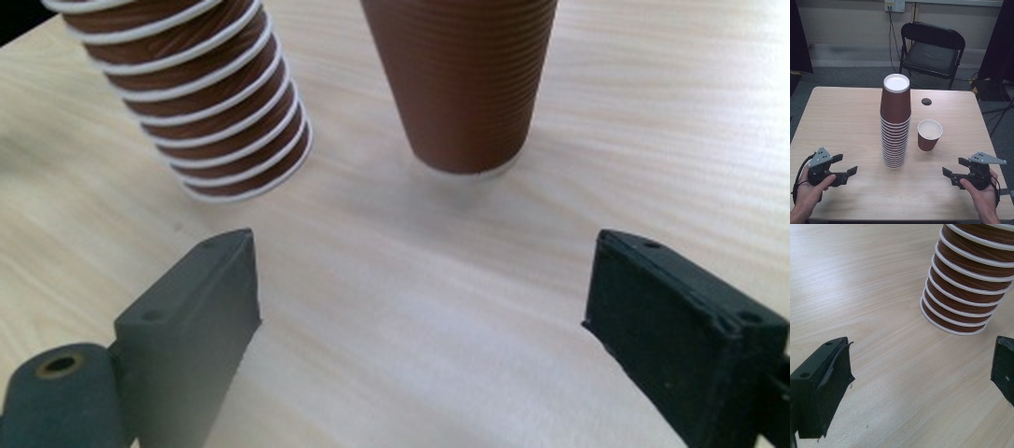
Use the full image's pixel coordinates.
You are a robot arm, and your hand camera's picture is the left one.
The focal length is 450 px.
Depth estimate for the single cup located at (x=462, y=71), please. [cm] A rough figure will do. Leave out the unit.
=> 18
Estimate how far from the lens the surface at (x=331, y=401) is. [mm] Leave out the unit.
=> 179
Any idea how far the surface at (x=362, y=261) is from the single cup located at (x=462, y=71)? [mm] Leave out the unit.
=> 97
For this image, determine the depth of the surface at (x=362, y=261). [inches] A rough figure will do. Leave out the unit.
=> 9
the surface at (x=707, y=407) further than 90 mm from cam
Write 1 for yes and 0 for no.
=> 0
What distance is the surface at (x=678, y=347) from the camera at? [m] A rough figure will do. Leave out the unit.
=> 0.07
